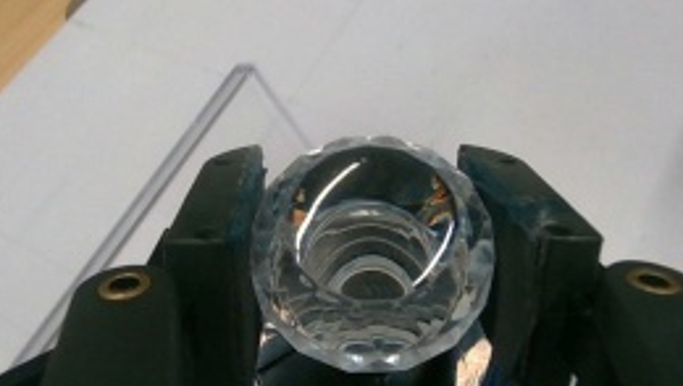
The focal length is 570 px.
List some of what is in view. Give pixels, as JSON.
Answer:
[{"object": "stamp", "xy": [371, 261]}]

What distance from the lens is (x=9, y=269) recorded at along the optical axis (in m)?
0.25

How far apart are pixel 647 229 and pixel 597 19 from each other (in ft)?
0.36

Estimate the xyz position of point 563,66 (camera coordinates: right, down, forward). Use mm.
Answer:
(101, -57, 265)

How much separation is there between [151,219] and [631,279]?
0.21 meters

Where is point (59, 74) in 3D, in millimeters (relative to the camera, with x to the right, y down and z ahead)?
(-151, -63, 305)

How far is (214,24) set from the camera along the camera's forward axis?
30.8 cm

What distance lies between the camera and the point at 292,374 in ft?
0.35

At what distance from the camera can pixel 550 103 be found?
256mm

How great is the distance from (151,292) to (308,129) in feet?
0.64

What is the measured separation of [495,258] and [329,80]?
199 millimetres

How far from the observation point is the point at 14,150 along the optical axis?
0.28 metres

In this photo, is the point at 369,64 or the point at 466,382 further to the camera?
the point at 369,64

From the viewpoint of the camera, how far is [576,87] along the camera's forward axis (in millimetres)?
258

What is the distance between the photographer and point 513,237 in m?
0.09

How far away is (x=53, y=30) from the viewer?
1.141 feet

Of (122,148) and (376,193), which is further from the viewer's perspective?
(122,148)

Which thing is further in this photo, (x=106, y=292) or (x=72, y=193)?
(x=72, y=193)
